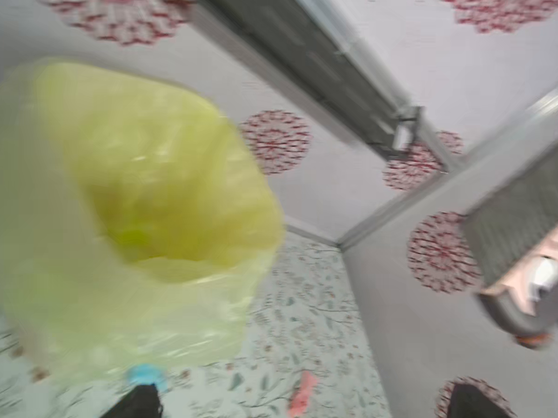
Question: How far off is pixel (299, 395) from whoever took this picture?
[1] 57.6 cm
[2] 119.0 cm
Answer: 1

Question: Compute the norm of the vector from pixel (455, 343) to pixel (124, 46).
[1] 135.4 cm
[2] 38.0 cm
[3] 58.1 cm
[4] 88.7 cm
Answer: 4

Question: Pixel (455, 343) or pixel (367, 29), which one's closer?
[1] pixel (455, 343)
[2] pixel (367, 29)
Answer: 2

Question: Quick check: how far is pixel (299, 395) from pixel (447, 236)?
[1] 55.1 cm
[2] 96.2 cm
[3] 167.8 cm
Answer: 1

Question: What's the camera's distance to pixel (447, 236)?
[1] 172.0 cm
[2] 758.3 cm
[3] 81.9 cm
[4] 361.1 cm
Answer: 3

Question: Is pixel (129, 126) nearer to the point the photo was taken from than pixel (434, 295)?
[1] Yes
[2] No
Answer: 1

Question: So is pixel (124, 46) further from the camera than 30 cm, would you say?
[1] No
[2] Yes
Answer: 2

